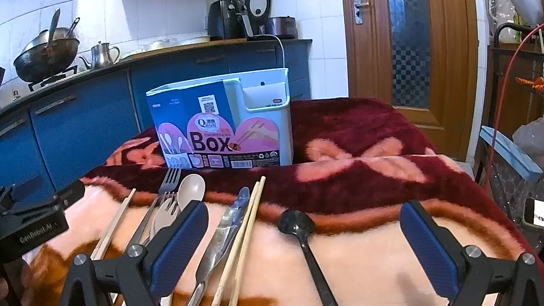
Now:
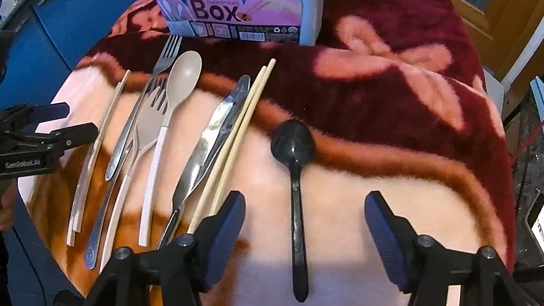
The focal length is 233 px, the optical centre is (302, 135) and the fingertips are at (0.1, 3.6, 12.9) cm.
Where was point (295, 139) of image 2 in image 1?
[297, 219]
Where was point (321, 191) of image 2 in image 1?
[328, 249]
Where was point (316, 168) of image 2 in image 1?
[319, 236]
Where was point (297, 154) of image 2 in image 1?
[301, 230]
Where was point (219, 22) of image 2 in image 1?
[214, 153]
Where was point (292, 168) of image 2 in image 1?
[300, 237]
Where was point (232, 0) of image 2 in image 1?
[225, 132]
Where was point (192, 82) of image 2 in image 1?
[199, 196]
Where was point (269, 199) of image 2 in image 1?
[286, 265]
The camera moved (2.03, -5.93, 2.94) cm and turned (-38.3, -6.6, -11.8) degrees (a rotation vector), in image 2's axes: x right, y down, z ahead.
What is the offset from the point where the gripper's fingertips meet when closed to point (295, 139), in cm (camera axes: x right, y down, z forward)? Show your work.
Match in image 1: (297, 219)
Lens distortion: small
Corrected for the turn = (297, 219) rotated by (38.3, 6.6, 11.8) degrees = (324, 58)
Shift in y = 58 − 139 = -81 px
Pixels from centre = 58 − 135 = -77 px
Depth = (focal length × move down − pixels from centre × move ahead) ÷ shift = (233 × (-5.93) − (-77) × 2.94) ÷ (-81) = (-1381.69 − (-226.38)) ÷ (-81) = -1155.31 ÷ (-81) = 14.3 cm
Right of the camera = (x − centre x) × depth ÷ focal length = (295 − 302) × 14.3 ÷ 233 = -0.4 cm
Down from the camera = (y − centre y) × depth ÷ focal length = (139 − 135) × 14.3 ÷ 233 = 0.2 cm
Offset = (right, down, depth) − fingertips = (-0.4, 0.2, 14.3) − (0.1, 3.6, 12.9) = (-0.5, -3.4, 1.4) cm
Is that point where the fingertips would close? no
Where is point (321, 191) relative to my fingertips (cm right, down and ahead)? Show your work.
Match in image 1: (328, 249)
Lens distortion: too large to triangulate
Depth ≈ 14.1 cm
Right of the camera = (x − centre x) × depth ÷ focal length = (321 − 302) × 14.1 ÷ 233 = 1.1 cm
Down from the camera = (y − centre y) × depth ÷ focal length = (191 − 135) × 14.1 ÷ 233 = 3.4 cm
Offset = (right, down, depth) − fingertips = (1.1, 3.4, 14.1) − (0.1, 3.6, 12.9) = (1.0, -0.2, 1.2) cm
Is that point where the fingertips would close? maybe
